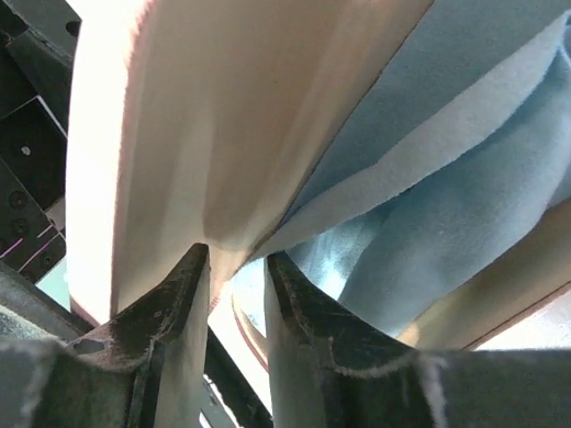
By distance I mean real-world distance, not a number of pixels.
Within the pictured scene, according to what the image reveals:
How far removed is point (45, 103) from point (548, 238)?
0.162m

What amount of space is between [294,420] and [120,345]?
2.9cm

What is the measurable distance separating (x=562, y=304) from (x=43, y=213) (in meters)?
0.156

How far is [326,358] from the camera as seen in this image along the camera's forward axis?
67 millimetres

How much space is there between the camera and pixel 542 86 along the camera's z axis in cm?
9.2

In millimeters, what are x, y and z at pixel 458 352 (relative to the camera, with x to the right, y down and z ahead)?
(12, 10, 35)

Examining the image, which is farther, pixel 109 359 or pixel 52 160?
pixel 52 160

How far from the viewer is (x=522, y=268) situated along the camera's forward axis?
0.361ft

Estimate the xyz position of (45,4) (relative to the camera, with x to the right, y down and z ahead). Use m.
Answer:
(-0.080, -0.070, 0.147)

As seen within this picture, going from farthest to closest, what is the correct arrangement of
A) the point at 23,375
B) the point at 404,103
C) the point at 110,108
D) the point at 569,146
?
the point at 404,103 > the point at 569,146 > the point at 110,108 > the point at 23,375

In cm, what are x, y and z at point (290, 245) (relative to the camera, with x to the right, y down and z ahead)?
(0.1, 0.9, 13.4)

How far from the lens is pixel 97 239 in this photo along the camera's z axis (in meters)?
0.079

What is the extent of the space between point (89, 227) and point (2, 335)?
2.70 inches

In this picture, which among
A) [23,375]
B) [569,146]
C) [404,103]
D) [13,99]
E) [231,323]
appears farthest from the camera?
[231,323]

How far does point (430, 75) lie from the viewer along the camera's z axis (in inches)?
4.45

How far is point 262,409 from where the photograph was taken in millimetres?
252

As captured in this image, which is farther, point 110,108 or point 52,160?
point 52,160

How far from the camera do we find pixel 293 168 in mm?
138

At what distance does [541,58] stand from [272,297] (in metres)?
0.071

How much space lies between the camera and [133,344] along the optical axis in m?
0.073

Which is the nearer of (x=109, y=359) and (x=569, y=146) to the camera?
(x=109, y=359)

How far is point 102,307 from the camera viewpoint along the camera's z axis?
0.091 meters
